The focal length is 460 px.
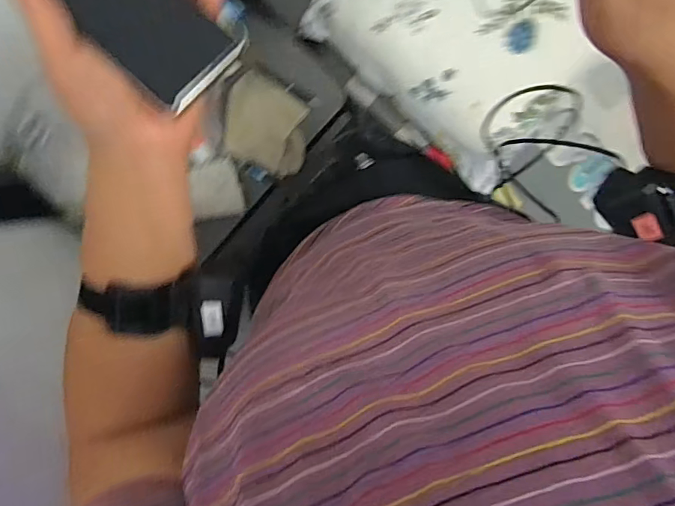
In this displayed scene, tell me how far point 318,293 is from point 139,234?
0.12m

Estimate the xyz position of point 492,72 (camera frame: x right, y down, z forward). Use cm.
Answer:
(25.1, -29.3, 74.1)

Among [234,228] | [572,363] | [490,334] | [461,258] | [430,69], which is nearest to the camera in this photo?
[572,363]

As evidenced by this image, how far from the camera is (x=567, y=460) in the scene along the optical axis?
171 mm

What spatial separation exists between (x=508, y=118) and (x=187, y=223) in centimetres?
62.3

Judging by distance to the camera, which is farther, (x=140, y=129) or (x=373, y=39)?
(x=373, y=39)

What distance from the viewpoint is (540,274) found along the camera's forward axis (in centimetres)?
23.8

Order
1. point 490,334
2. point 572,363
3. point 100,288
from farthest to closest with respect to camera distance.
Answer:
point 100,288 > point 490,334 > point 572,363

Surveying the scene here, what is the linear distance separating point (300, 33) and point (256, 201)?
30.4cm

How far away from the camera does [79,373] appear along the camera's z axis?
12.29 inches

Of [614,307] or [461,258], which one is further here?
[461,258]

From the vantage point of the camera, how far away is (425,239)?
12.44 inches

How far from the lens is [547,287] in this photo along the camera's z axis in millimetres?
231

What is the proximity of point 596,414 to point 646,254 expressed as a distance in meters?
0.12

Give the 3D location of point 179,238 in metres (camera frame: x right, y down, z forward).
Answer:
(-0.109, -0.010, 0.317)

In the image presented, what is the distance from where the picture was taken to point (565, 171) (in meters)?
0.84

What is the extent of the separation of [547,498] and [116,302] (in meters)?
0.26

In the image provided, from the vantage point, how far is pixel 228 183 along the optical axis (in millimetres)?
835

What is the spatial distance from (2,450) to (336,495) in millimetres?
431

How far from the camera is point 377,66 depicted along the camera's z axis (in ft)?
2.55

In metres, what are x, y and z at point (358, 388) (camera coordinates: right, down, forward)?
(0.010, 0.066, 0.223)

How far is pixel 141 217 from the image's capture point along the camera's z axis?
0.30 m

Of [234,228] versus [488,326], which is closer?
[488,326]
